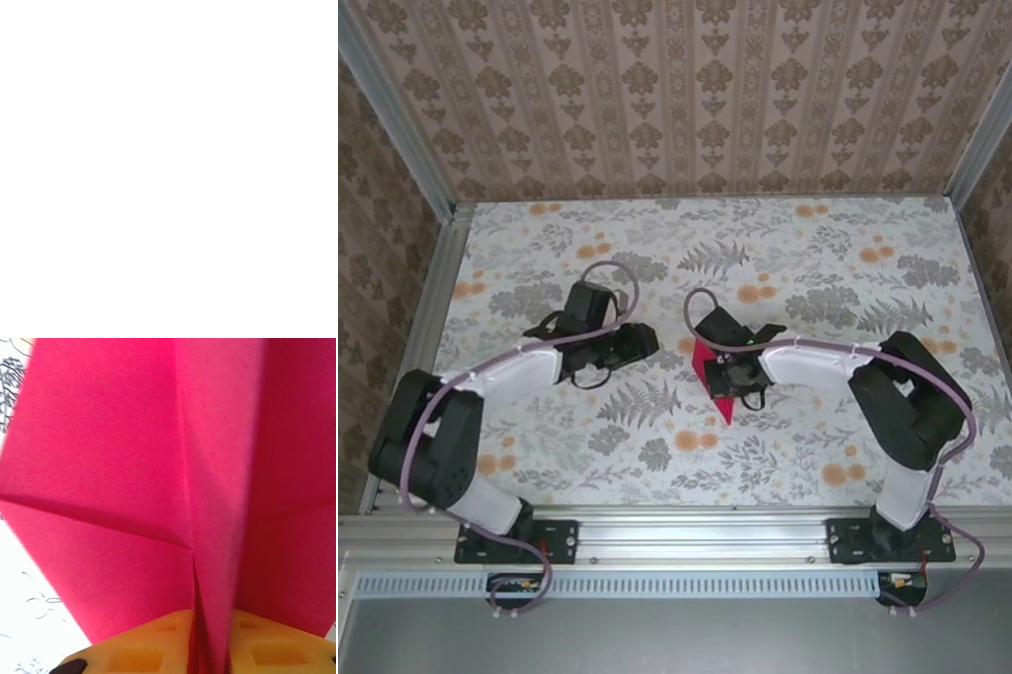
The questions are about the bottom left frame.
**Question:** Calculate the tool-frame translation, excluding approach, that aligns the gripper with the paper at x=187, y=456.
**Answer:** Left: 0.5 centimeters and up: 5.0 centimeters.

**Question:** How far past the fingertips, in the pointing direction, is the paper at x=187, y=456?
**Answer:** 0.5 centimeters.

